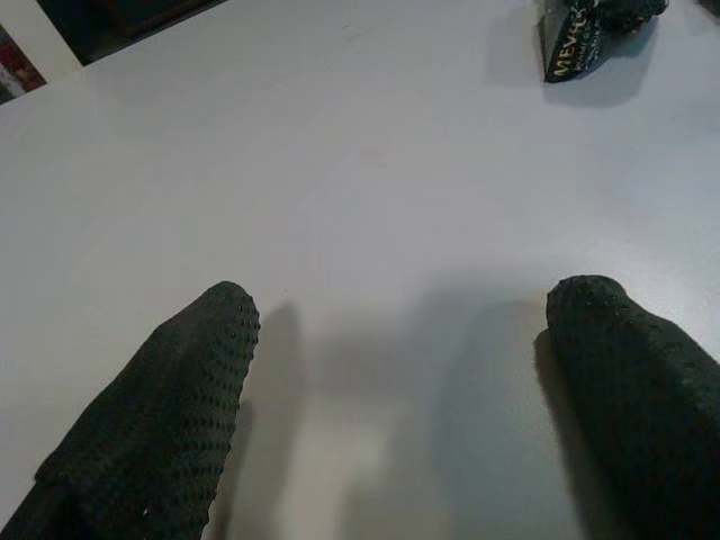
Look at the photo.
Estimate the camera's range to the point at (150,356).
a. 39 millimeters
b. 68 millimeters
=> b
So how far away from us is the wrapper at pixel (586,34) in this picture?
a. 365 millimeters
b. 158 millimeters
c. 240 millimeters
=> b
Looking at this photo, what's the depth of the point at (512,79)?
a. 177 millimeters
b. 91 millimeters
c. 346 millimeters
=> a
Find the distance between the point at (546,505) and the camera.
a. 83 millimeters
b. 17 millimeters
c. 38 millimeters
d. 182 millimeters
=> a
